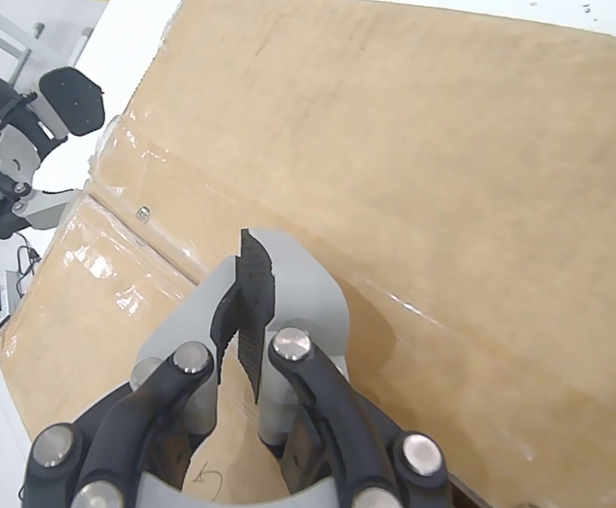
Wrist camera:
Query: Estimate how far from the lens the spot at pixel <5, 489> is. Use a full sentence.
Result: Measured from the camera, the spot at pixel <5, 489> is 49.1 inches away.
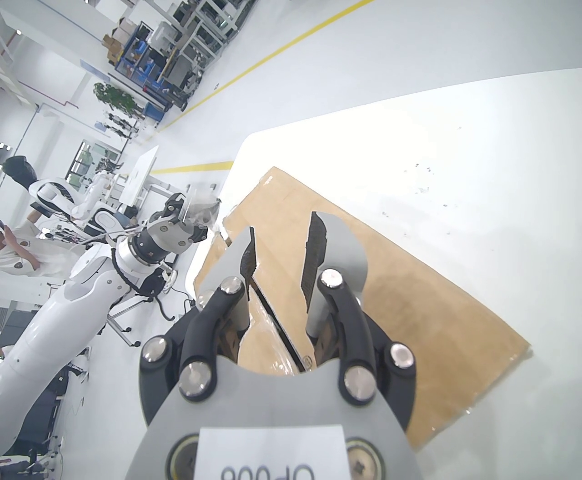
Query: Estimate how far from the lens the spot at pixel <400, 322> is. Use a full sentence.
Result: Measured from the camera, the spot at pixel <400, 322> is 5.7 inches away.
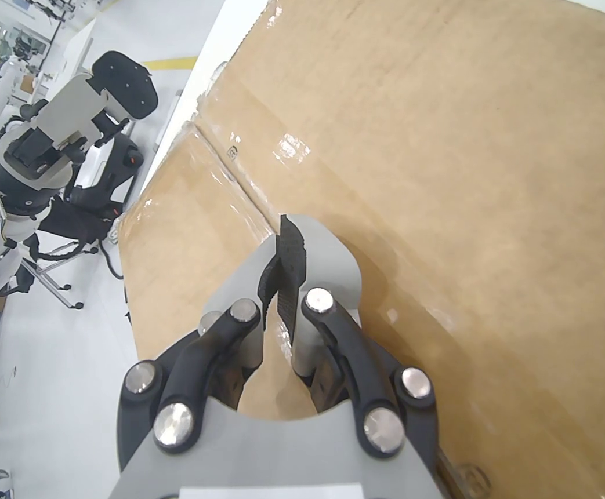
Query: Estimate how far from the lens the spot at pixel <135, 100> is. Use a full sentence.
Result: Measured from the camera, the spot at pixel <135, 100> is 9.6 inches away.
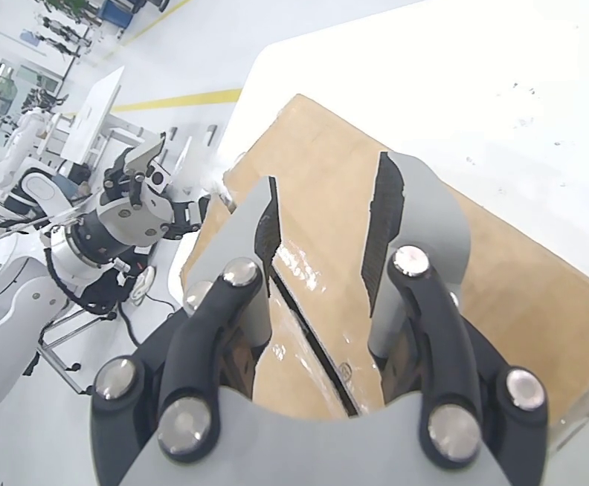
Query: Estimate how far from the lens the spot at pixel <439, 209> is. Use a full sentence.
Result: Measured from the camera, the spot at pixel <439, 209> is 3.9 inches away.
